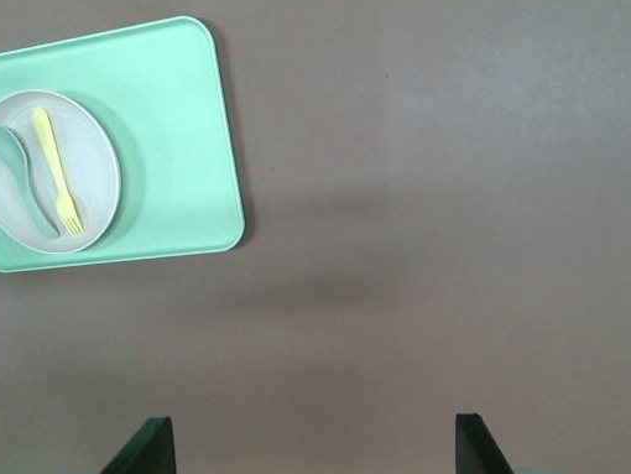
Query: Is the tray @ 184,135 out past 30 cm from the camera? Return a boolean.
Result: true
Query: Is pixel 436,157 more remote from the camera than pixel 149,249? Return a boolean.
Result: false
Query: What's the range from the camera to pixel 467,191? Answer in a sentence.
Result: In this image, the depth of pixel 467,191 is roughly 51.1 cm.
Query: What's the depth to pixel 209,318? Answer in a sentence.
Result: From where the picture was taken, pixel 209,318 is about 61.8 cm away.
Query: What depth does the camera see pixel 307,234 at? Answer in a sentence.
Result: From the viewpoint of this photo, pixel 307,234 is 56.4 cm away.
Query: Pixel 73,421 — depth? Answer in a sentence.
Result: The distance between the camera and pixel 73,421 comes out to 70.5 cm.
